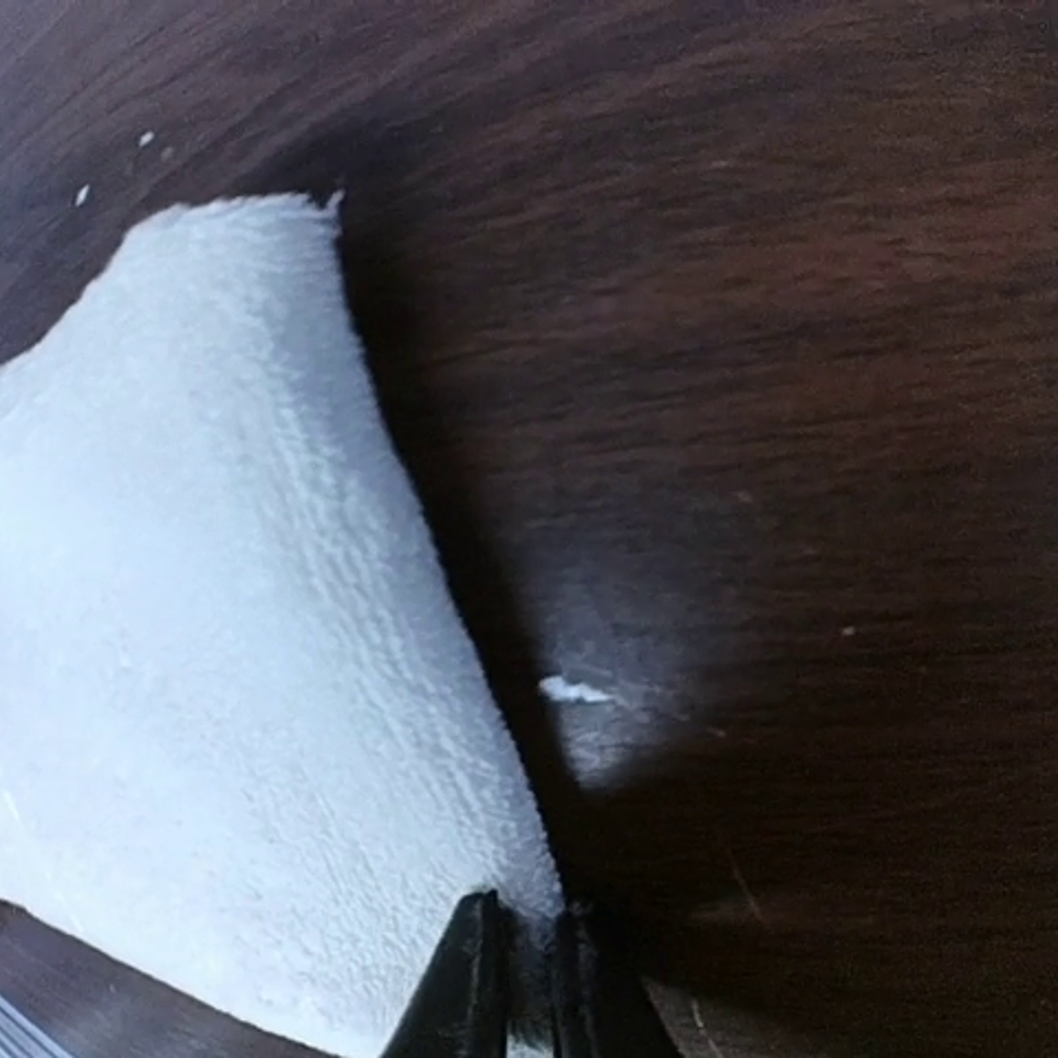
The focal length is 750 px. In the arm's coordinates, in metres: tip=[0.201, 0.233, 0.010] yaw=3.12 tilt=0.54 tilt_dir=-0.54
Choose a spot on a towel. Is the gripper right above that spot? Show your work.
Towel: pixel (203, 732)
Going straight down, the gripper lands at: (532, 924)
Error right in the picture ~ -0.056 m
Error up in the picture ~ 0.019 m
Picture right, in the arm's axes = (cos(yaw), sin(yaw)) = (cos(3.12), sin(3.12)) = (-1.000, 0.022)
Picture up, in the arm's axes = (-sin(yaw), cos(yaw)) = (-0.022, -1.000)
Move = error right * picture right + error up * picture up = -0.056 * (-1.000, 0.022) + 0.019 * (-0.022, -1.000) = (0.056, -0.020) m
Target = tip + move = (0.201, 0.233) + (0.056, -0.020) = (0.257, 0.213) m
Length of the move = sqrt(0.056**2 + (-0.020)**2) = 0.059 m
Lined up (within 0.02 m)? 0.059 >= 0.02, so no
